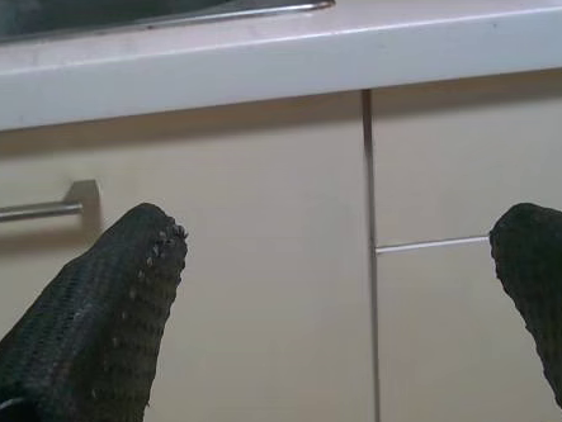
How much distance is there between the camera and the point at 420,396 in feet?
1.668

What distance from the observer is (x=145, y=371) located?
83mm

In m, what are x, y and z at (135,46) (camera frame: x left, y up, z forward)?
(0.089, 0.101, 0.315)

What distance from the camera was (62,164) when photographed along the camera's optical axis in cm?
34.5

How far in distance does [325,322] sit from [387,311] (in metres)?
0.054

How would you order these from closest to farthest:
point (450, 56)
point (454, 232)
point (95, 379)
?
point (95, 379), point (450, 56), point (454, 232)

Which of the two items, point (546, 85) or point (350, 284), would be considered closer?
point (546, 85)

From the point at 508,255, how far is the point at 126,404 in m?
0.072

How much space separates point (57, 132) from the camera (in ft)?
1.085

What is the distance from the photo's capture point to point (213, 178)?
1.175 ft

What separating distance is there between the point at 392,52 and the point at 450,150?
0.090m

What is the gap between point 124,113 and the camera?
12.42 inches

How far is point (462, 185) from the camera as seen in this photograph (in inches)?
14.58

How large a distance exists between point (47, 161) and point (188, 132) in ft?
0.314

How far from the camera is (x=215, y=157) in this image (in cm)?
34.9

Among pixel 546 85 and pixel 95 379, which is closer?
pixel 95 379

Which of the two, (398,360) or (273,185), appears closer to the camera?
(273,185)

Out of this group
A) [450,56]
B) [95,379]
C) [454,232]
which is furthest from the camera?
[454,232]

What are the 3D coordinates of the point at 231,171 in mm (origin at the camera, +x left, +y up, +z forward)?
(34, 27, 356)

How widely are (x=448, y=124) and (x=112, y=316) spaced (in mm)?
311

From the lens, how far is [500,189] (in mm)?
372

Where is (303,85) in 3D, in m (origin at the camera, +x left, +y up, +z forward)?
(-0.014, 0.076, 0.311)

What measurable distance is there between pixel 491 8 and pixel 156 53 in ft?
0.670
